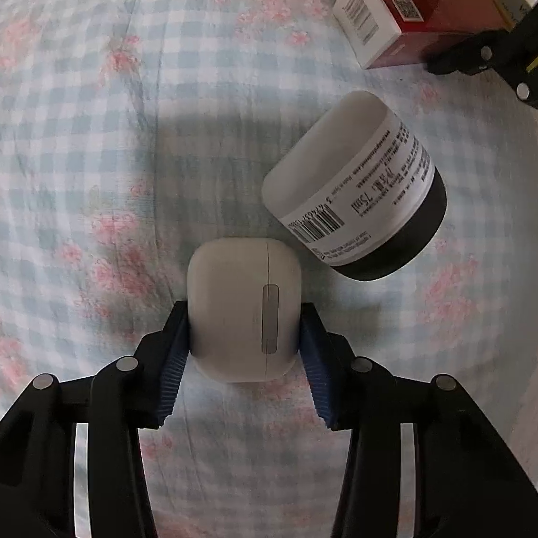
Input: Estimate the white earbud case's real width, not how big it looks in the image. In inches, please. Digits only.
Output: 1.8
Input: Please report the distance between the lens and the blue checked bedsheet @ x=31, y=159. In inches, please. Digits only.
Output: 4.9
Input: How far away does the black lid sit from the point where this was shot (inches)? Digits only.
Output: 3.6
